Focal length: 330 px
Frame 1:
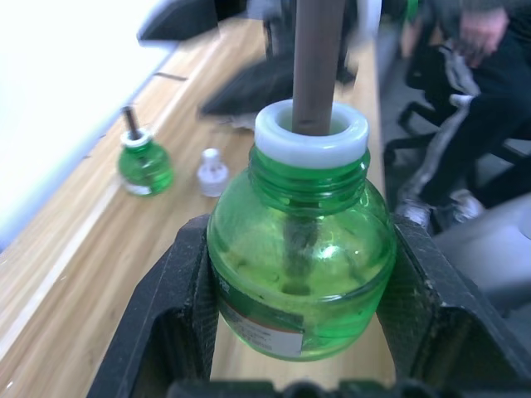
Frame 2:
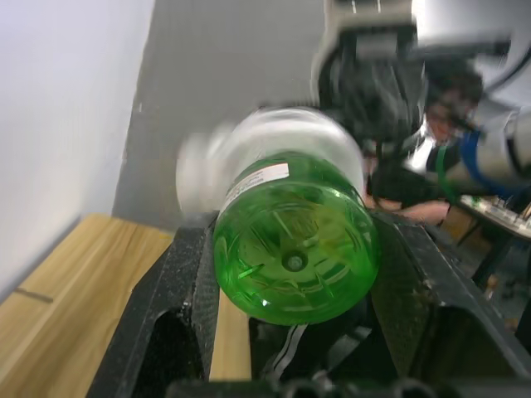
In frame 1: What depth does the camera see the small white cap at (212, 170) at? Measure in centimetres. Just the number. 27.4
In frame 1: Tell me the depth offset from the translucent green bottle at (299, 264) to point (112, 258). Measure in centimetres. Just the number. 17.9
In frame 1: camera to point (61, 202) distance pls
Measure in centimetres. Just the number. 28.0
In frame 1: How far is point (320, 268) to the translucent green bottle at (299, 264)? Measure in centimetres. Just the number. 0.4
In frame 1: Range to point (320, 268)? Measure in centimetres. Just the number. 6.3
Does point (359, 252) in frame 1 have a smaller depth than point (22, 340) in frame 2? yes
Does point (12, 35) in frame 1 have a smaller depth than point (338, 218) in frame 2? no
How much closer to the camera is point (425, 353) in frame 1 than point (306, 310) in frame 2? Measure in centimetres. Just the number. 2.4
